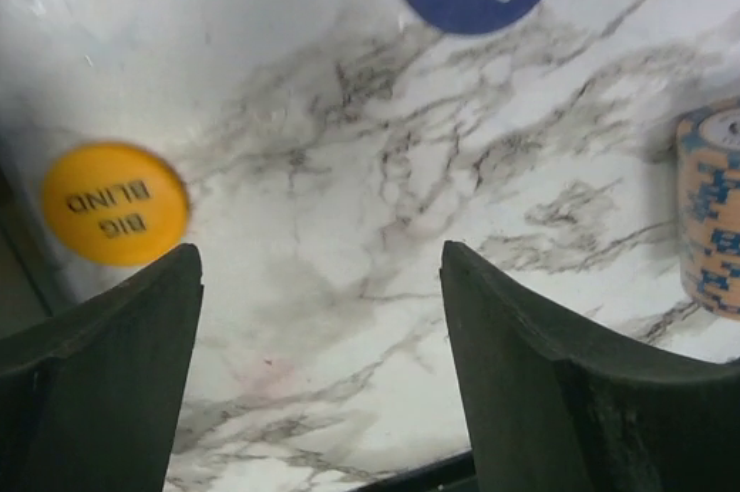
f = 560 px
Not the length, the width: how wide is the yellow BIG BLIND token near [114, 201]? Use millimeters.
49
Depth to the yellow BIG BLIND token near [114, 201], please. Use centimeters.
19.1
